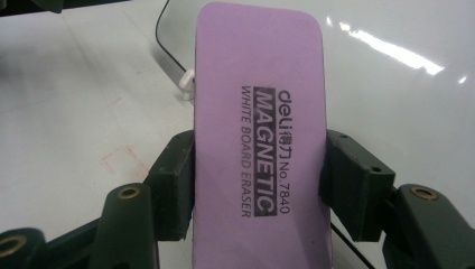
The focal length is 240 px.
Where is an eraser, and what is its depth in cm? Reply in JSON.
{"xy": [261, 215], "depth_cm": 7.8}
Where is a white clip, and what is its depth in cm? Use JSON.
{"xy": [187, 83], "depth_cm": 26.1}
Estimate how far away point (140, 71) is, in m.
0.316
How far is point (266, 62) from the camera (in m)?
0.083
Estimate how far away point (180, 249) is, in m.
0.173
